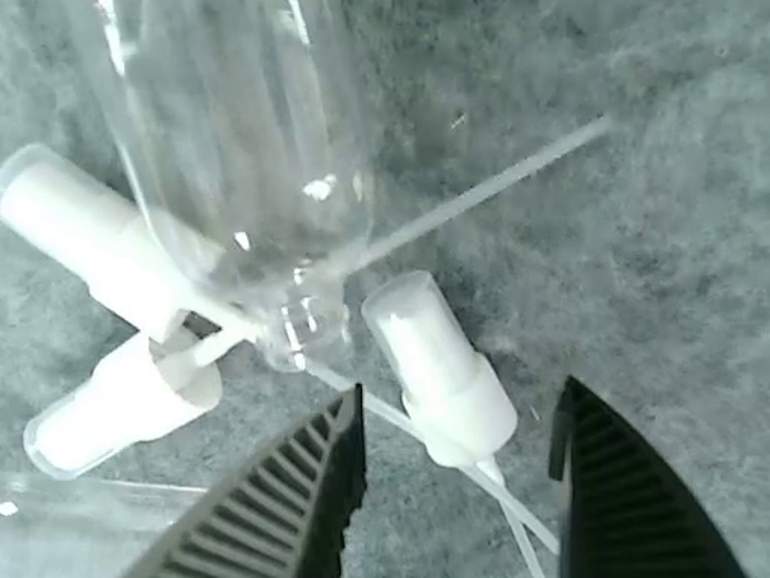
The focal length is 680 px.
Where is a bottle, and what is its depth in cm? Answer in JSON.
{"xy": [219, 70], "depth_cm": 14.3}
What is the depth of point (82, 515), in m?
0.184
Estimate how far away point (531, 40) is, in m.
0.142
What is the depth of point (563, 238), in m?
0.158
